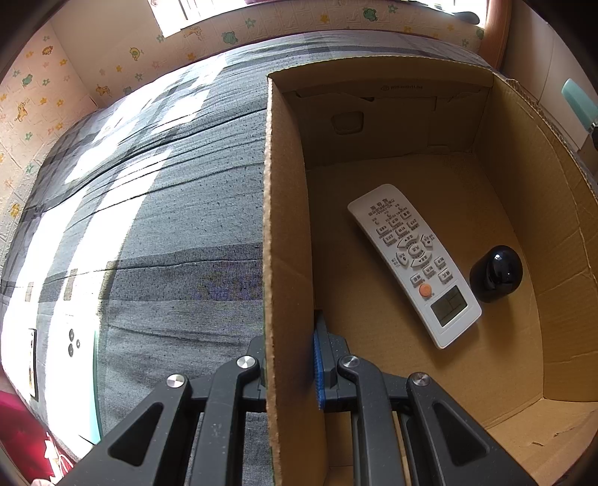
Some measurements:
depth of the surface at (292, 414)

About 6.6 cm.

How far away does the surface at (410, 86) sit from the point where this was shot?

About 13.7 cm.

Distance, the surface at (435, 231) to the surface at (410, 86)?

About 13.1 cm.

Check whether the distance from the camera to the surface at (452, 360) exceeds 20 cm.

No.

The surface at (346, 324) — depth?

About 16.1 cm.

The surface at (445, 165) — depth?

About 19.7 cm.

